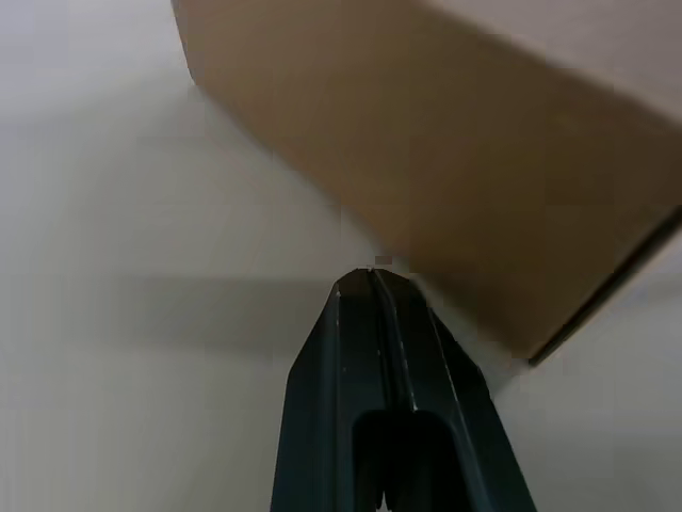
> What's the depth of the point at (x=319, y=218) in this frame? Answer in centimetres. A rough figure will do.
roughly 12 centimetres
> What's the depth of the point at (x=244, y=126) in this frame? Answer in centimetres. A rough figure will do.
roughly 15 centimetres
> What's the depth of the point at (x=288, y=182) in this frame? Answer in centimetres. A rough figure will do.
roughly 13 centimetres
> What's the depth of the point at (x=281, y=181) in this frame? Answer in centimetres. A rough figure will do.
roughly 13 centimetres
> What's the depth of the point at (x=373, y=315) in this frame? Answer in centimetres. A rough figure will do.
roughly 7 centimetres
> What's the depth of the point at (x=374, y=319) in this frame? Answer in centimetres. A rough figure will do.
roughly 7 centimetres
